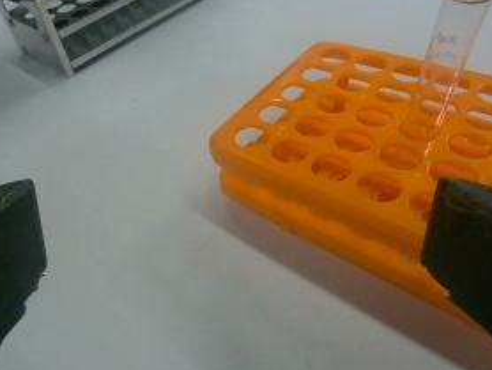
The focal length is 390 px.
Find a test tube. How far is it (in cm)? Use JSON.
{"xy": [466, 2], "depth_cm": 13.1}
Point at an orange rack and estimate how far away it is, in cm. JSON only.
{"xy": [322, 167], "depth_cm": 18.2}
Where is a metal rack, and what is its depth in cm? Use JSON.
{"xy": [71, 20], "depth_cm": 35.0}
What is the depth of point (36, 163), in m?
0.287
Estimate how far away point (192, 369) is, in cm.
17.2
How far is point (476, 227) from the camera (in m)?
0.071
